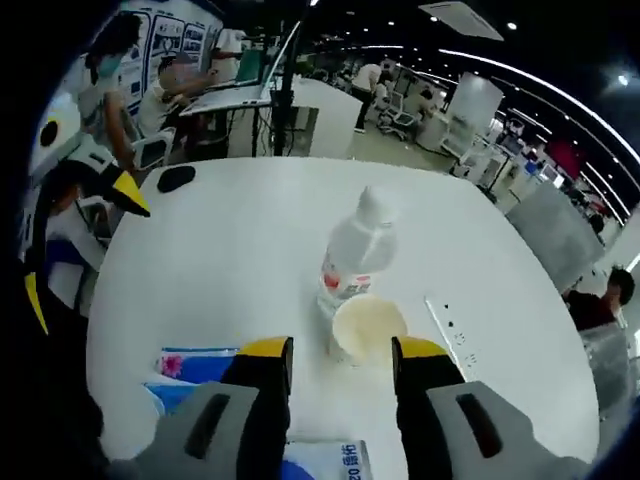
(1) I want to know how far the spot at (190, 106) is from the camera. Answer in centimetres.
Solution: Approximately 42.4 centimetres.
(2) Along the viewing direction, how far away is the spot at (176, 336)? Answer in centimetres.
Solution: Approximately 19.7 centimetres.
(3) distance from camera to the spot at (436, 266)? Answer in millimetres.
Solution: Approximately 384 millimetres.
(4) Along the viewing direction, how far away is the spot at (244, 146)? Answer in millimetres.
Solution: Approximately 1760 millimetres.
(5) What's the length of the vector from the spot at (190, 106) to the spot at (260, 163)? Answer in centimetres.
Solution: Approximately 32.8 centimetres.
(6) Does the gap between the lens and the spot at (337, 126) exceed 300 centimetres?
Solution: No.
